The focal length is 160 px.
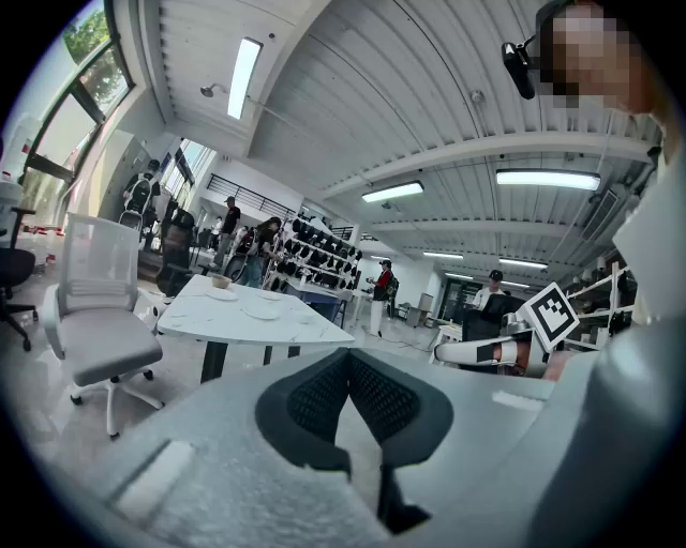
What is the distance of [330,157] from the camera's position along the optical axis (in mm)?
2519

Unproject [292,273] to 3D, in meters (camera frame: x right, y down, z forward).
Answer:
(-1.067, 0.075, 3.124)

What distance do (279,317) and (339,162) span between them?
288.0cm

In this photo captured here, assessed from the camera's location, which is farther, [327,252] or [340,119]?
[327,252]

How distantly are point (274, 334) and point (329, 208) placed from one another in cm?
407.5

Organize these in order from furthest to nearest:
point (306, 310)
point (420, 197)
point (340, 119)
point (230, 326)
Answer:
point (420, 197), point (340, 119), point (306, 310), point (230, 326)

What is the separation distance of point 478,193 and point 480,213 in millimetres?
652

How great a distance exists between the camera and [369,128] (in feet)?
5.639

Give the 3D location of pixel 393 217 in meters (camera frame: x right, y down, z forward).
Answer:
(1.285, -1.393, 4.130)

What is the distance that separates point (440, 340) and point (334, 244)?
3044 mm

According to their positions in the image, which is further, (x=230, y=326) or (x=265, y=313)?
(x=265, y=313)

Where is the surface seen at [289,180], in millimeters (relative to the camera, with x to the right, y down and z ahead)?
(-1290, -2070, 3358)

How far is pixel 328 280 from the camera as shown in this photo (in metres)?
3.820

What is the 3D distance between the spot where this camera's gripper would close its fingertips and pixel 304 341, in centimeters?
48.0

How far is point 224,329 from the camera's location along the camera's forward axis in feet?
1.298

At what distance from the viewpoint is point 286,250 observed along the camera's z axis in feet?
10.008

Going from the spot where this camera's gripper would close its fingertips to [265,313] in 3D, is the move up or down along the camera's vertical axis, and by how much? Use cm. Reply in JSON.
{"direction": "down", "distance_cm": 13.4}

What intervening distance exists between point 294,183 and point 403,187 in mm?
2532

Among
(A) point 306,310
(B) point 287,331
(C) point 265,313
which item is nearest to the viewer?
(B) point 287,331

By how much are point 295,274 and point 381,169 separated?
2.500m

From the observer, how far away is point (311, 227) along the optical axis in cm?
328.9

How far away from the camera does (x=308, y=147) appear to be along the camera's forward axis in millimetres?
2345

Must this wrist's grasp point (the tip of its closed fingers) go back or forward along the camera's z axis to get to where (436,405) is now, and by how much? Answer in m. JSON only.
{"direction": "back", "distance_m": 0.059}

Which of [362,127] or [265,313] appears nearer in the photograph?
[265,313]

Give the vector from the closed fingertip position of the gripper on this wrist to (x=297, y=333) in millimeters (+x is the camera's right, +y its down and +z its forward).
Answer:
(-191, 188, 465)

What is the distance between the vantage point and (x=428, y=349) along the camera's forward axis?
3.195m

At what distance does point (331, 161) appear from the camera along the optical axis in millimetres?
2607
